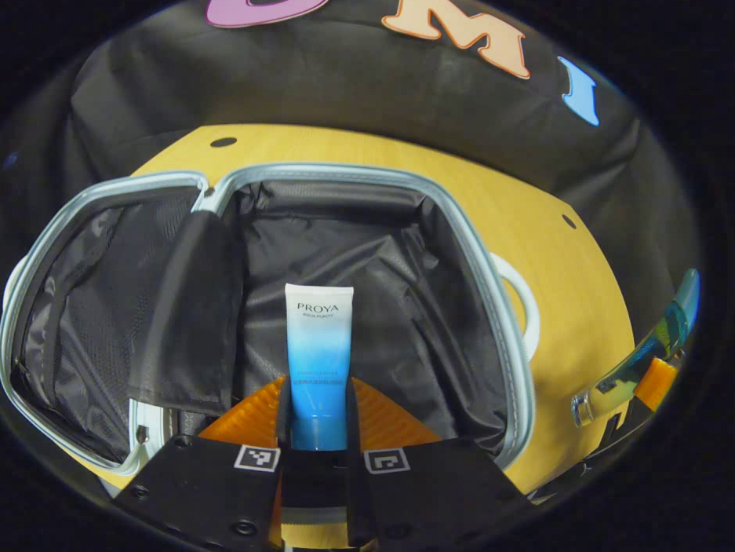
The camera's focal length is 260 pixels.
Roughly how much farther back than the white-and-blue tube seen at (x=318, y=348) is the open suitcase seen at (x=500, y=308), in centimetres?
3.9 centimeters
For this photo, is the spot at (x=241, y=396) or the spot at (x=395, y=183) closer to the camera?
the spot at (x=241, y=396)
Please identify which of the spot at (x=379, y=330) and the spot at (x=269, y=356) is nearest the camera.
the spot at (x=269, y=356)
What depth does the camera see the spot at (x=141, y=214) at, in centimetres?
17.8 centimeters
